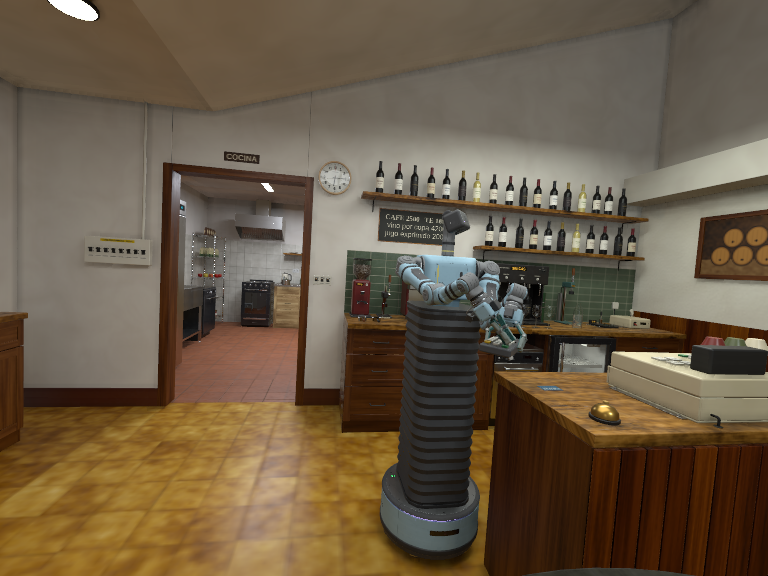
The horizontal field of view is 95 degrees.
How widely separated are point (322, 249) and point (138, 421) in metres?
2.056

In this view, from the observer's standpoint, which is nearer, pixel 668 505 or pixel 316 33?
pixel 668 505

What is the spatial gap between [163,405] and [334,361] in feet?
5.080

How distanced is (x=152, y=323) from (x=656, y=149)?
534.5 centimetres

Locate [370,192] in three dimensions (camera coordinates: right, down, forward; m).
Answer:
(-0.120, -0.850, 3.115)

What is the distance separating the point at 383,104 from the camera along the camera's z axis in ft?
10.764

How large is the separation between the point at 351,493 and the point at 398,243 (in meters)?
2.134

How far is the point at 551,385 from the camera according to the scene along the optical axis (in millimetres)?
1461

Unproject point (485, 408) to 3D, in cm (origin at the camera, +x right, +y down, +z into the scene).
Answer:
(86.9, 103.2, 299.8)

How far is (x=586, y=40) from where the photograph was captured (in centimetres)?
357.1

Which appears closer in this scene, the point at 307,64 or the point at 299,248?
the point at 307,64

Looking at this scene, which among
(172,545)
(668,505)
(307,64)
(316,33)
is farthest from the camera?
(307,64)

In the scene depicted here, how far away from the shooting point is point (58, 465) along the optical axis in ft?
7.156

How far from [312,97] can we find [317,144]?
41.6cm

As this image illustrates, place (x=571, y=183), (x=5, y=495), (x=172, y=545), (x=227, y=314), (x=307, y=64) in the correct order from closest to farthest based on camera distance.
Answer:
(x=172, y=545), (x=5, y=495), (x=307, y=64), (x=571, y=183), (x=227, y=314)

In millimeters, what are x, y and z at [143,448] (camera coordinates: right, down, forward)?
(-1669, 1114, 2430)

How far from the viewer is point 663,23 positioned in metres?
3.700

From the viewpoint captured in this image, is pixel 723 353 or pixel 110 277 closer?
pixel 723 353

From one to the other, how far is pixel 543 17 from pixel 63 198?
14.194ft

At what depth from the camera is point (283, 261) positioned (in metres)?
7.661

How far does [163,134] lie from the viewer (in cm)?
299.6

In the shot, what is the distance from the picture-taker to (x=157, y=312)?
3.078 meters

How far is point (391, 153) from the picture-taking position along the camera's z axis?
10.900 feet
